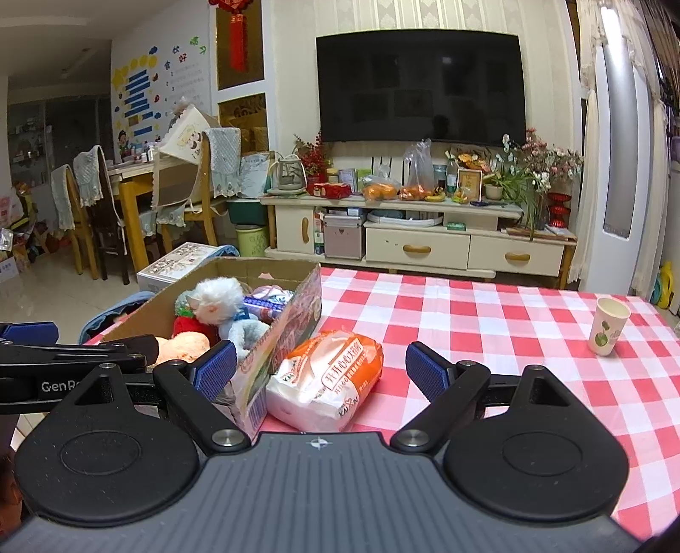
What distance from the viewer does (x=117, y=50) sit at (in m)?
2.082

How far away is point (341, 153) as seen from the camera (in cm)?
171.4

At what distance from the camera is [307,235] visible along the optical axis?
5.492 feet

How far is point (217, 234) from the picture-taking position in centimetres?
219.9

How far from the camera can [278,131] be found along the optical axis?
71.17 inches

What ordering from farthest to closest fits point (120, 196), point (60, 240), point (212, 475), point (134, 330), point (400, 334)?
point (60, 240)
point (120, 196)
point (400, 334)
point (134, 330)
point (212, 475)

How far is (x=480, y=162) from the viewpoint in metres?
1.428

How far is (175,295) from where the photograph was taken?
450mm

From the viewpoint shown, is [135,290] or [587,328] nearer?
[587,328]

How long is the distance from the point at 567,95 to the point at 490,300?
4.976ft

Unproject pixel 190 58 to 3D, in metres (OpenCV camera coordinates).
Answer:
(-0.980, -1.581, 1.855)

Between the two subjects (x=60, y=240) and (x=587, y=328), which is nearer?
(x=587, y=328)

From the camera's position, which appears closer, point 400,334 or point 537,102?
point 400,334

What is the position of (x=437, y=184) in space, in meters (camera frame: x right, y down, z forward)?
(0.580, -0.423, 1.480)

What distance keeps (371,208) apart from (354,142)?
0.417 meters

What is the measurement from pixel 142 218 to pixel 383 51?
1686 mm

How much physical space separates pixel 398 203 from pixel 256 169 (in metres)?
0.926

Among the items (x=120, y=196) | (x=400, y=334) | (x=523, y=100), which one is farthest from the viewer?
(x=120, y=196)

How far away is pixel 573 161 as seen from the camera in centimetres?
111.9

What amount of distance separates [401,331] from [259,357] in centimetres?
25.4

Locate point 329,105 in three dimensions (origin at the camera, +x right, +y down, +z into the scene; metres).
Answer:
(0.044, -0.901, 1.591)

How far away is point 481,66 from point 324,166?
1040 millimetres

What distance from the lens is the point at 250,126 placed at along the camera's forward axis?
1.885 m
